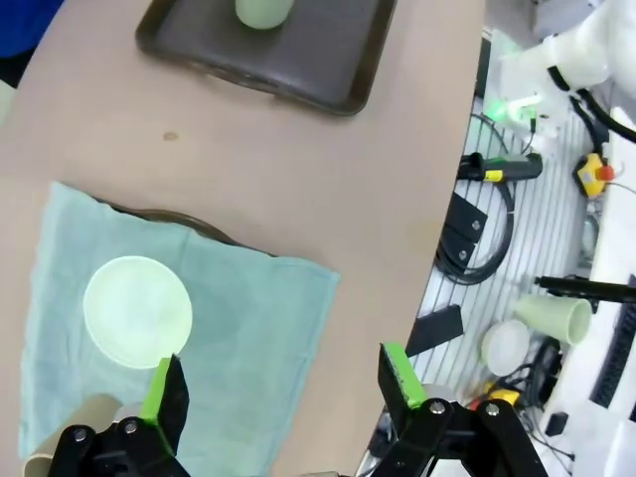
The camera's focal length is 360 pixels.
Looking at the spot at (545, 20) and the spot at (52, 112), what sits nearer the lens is the spot at (52, 112).
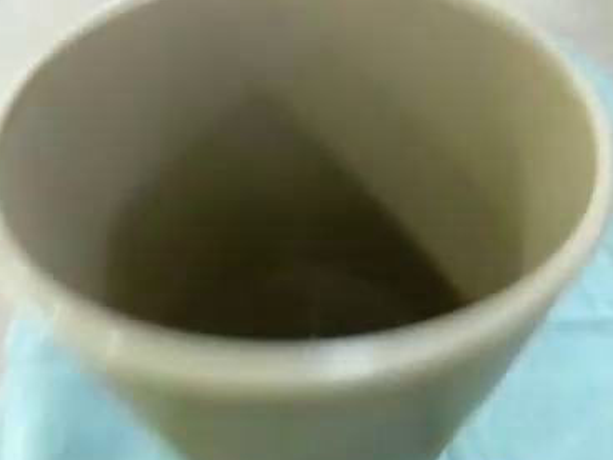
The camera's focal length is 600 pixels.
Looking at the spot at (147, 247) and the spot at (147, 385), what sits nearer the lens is the spot at (147, 385).
